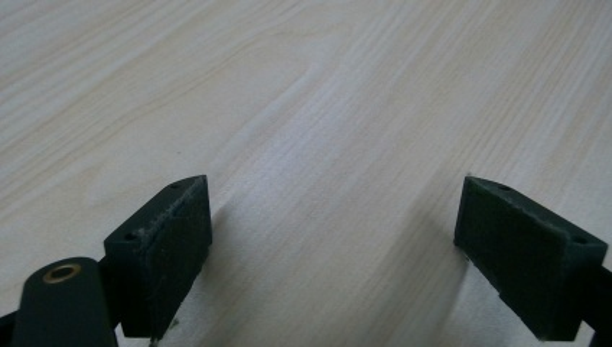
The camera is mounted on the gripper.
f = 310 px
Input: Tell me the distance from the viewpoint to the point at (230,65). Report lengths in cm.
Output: 13.1
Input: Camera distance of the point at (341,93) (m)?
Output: 0.126
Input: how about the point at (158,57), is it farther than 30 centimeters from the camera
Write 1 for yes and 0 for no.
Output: 0
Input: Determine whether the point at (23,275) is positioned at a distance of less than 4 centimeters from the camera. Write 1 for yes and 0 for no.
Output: 0
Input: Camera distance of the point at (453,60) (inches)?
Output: 5.3
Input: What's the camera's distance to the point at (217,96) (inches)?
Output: 4.9
